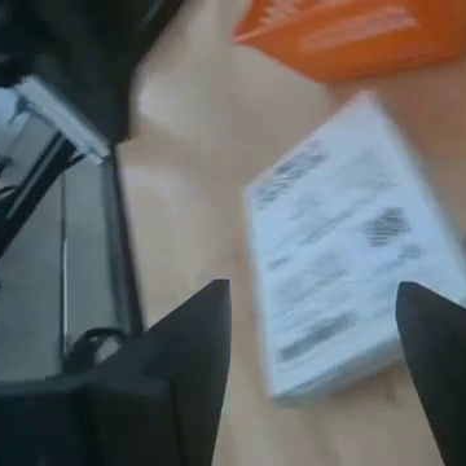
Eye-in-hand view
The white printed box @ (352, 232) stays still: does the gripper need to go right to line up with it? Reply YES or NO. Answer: YES
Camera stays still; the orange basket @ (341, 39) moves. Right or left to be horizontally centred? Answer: left
